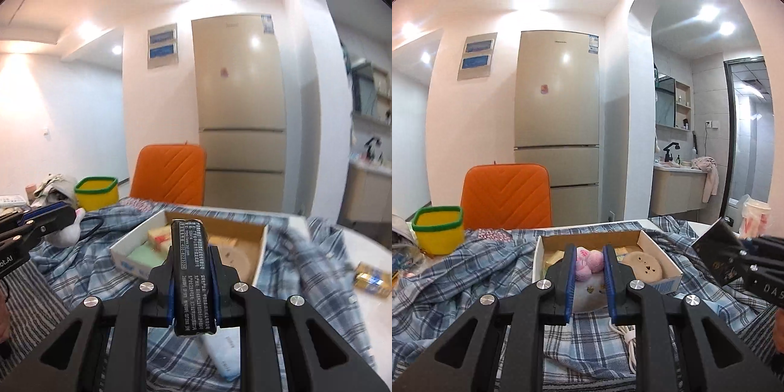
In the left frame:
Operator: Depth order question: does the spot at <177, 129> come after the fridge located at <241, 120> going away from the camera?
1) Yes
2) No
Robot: 1
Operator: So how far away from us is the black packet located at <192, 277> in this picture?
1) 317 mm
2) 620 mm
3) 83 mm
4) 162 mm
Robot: 3
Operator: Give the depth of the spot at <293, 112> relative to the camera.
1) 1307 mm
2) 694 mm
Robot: 1
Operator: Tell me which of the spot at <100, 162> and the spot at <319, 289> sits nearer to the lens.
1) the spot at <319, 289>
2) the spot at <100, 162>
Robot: 1
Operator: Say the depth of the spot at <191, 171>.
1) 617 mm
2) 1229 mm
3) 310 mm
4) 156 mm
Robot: 1
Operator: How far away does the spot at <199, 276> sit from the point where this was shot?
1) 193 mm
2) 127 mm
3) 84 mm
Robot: 3
